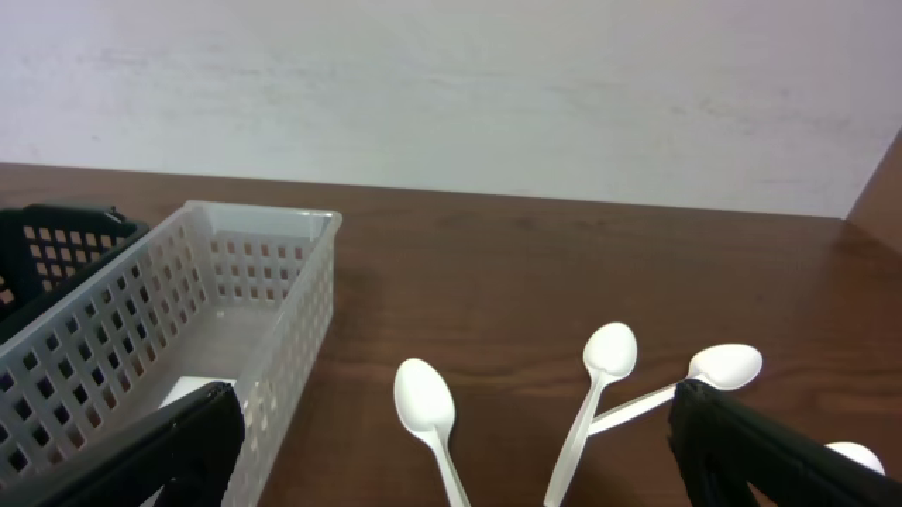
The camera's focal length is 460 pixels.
The distance from the fingertips to the black basket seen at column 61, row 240 is 38 cm.
The separation between the fingertips and the white spoon seen at column 424, row 403 measures 21 cm.
